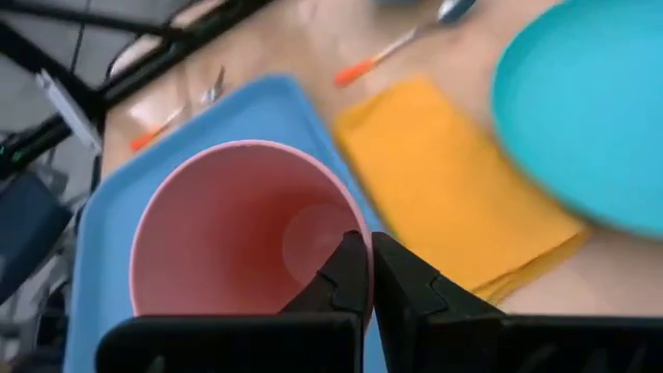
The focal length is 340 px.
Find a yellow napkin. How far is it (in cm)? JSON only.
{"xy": [461, 207], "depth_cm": 27.0}
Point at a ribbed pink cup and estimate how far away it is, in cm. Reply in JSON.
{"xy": [252, 211], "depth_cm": 14.4}
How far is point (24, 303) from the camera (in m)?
1.631
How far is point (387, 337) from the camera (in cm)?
8.1
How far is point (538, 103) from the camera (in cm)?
29.1
